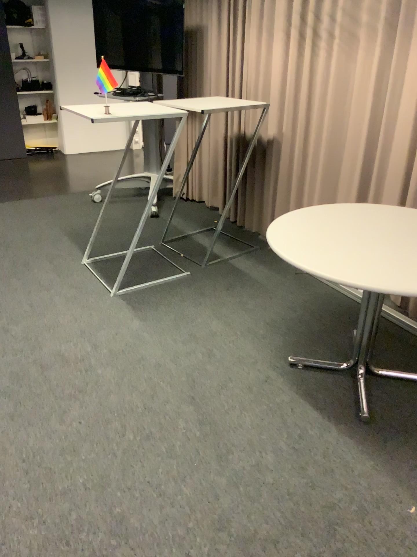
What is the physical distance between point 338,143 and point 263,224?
1.09m

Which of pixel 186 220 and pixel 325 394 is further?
pixel 186 220

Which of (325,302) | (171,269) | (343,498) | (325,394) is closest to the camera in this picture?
(343,498)

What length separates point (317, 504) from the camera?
5.32ft

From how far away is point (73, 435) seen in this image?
6.25 feet

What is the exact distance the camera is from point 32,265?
11.1ft

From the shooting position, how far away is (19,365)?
2311 millimetres

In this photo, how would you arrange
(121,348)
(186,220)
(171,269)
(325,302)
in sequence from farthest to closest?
(186,220)
(171,269)
(325,302)
(121,348)

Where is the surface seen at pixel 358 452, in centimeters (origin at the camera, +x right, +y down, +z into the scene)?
(60, 71, 183)

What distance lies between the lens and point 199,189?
4434 millimetres

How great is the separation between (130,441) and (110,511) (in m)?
0.31

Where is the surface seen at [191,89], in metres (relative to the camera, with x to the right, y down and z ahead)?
(-0.15, -1.66, 4.18)

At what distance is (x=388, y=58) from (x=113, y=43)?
2.81 m

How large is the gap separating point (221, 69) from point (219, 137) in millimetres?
561

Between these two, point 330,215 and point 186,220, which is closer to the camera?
point 330,215

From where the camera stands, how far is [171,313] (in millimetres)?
2797

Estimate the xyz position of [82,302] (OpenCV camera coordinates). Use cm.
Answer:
(-79, 19, 290)

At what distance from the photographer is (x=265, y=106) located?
3236 mm

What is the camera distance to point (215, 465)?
1.77 m

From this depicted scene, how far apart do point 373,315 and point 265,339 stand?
591 millimetres

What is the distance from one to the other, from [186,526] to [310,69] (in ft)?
8.97

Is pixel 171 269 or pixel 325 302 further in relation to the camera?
pixel 171 269

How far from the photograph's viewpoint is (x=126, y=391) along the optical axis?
216cm
